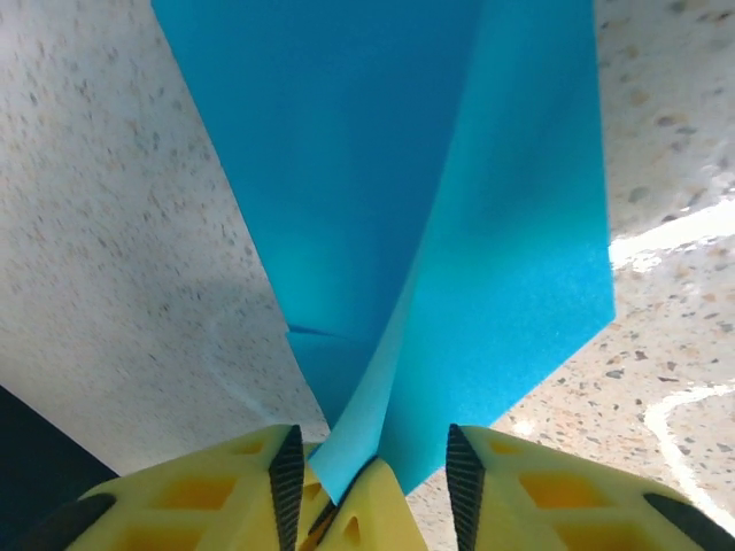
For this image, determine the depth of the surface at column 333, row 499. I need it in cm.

11.7 cm.

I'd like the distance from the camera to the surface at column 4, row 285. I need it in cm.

28.8 cm.

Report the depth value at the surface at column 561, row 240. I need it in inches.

4.0 in.

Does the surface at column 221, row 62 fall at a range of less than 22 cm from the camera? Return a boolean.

True

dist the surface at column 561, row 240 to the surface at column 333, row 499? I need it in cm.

8.6 cm.

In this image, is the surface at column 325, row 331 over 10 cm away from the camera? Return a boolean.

True

